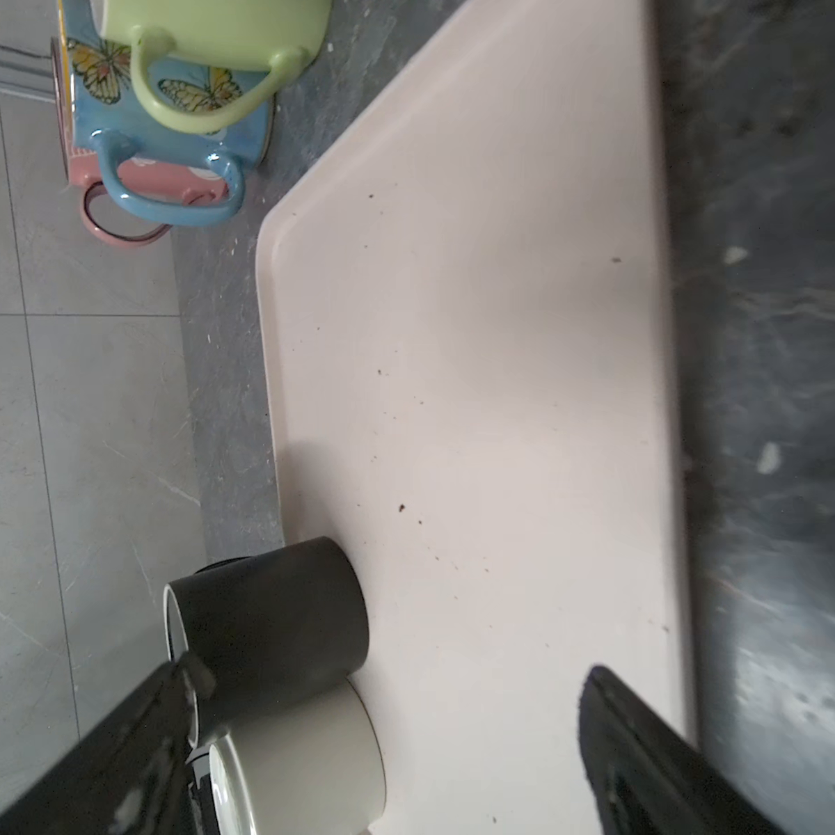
Query: If a vertical line swept across the image from left to right, which would it hit last: the blue butterfly mug at (119, 131) or the black mug at (268, 616)?
Result: The black mug
Query: If the camera panned right, would the green mug at (263, 36)'s distance from the centre of the view grow?
Result: Yes
Query: In the camera's view, which direction should the gripper travel to get farther from the green mug at (263, 36), right or left?
Result: Right
Query: Moving the center of a region of interest from the blue butterfly mug at (119, 131) over to the black mug at (268, 616), is the horizontal move to the right or left?
Result: Right
Query: With pixel rows counted downward from the top edge, which has the smaller row number, the green mug at (263, 36) or the black mug at (268, 616)?
Result: The green mug
Query: In image coordinates where y increases downward, which object has the smaller y value: the black mug at (268, 616) or the blue butterfly mug at (119, 131)?
Result: The blue butterfly mug
